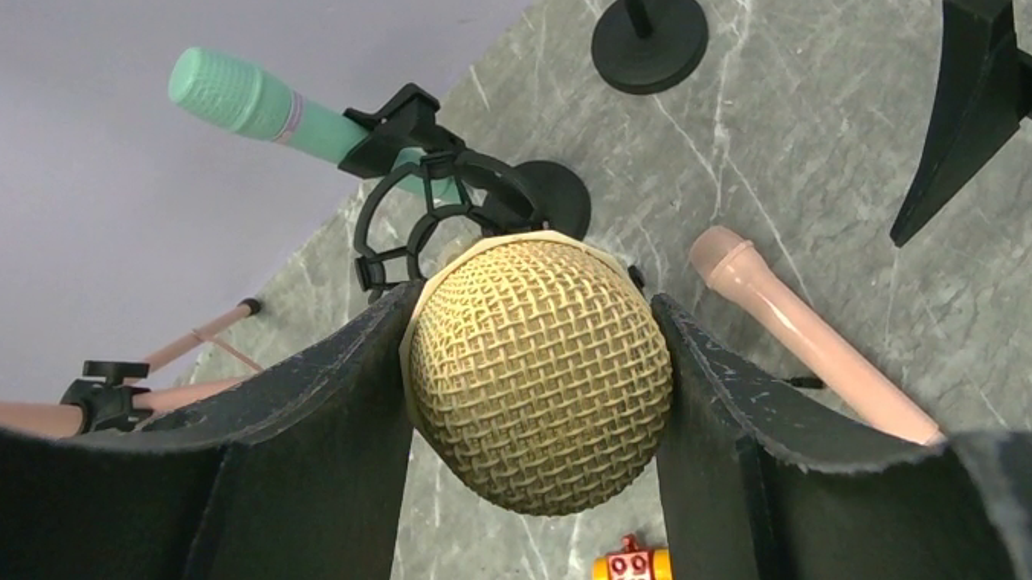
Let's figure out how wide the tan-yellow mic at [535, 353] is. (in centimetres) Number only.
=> 4.5
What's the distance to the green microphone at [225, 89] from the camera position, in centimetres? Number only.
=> 38.4
